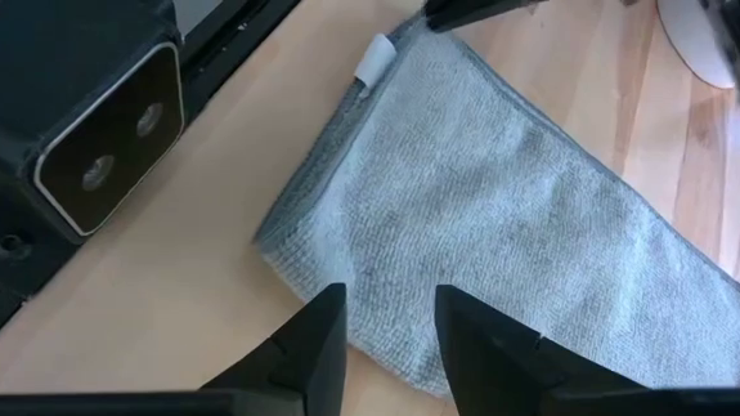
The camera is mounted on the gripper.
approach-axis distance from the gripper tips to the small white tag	8 cm.
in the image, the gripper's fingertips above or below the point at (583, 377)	Above.
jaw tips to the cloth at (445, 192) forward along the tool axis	6 cm.
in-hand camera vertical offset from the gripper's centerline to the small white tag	6 cm up.
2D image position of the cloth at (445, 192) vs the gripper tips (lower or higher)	Higher.
